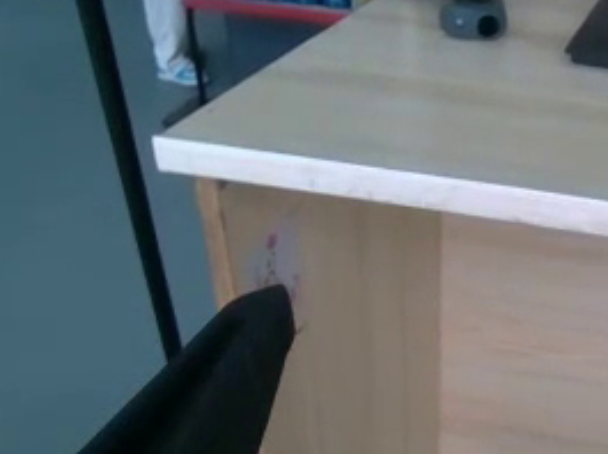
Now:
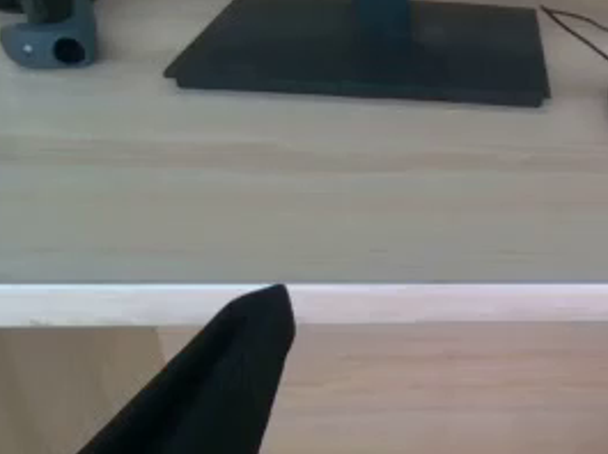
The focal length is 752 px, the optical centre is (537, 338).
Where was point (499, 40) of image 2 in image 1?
out of view
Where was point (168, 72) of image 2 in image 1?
[567, 49]
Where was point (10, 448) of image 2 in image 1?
[353, 346]
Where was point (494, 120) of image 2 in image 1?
out of view
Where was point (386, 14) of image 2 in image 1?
out of view
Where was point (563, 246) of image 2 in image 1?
out of view
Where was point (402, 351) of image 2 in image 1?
out of view
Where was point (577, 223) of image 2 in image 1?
out of view
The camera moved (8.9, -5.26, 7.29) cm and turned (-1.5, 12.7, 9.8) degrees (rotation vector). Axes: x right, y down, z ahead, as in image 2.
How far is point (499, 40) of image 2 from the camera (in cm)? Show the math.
In image 1: out of view, so can't triangulate
Estimated depth ≈ 54.4 cm
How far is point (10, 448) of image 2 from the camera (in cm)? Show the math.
In image 1: (353, 346)
Lens distortion: too large to triangulate
Estimated depth ≈ 57.2 cm
